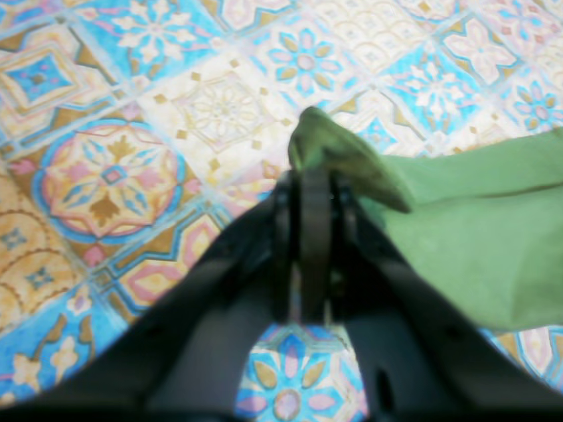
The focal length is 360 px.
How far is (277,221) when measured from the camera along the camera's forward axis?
0.094 meters

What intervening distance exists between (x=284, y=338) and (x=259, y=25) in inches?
10.27

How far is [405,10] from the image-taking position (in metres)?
0.368

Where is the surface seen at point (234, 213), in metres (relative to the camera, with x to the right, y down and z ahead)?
(-0.032, 0.002, 0.251)

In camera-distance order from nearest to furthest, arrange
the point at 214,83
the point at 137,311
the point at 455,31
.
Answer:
the point at 137,311 < the point at 214,83 < the point at 455,31

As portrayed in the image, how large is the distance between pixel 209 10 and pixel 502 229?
302 mm

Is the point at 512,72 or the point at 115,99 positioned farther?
the point at 512,72

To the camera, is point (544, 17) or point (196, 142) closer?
point (196, 142)

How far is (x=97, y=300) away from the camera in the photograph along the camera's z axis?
0.217 m

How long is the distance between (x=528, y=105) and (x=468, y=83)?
0.070 metres

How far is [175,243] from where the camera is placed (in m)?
0.236

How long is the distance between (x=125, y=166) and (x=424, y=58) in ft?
0.951

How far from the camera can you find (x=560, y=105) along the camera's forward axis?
35.9 centimetres

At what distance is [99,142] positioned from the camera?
0.252 meters

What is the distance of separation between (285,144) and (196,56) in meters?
0.101

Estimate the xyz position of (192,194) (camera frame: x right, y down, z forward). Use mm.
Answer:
(-59, -11, 251)

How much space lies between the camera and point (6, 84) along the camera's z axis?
0.256 m

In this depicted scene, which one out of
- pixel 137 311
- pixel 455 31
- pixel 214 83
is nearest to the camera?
pixel 137 311

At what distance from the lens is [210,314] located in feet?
0.225

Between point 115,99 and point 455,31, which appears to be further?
point 455,31

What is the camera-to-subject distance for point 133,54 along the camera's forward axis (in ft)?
0.929

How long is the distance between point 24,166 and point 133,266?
94mm

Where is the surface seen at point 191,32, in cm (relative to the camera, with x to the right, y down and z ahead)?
(-7.2, -14.5, 30.2)
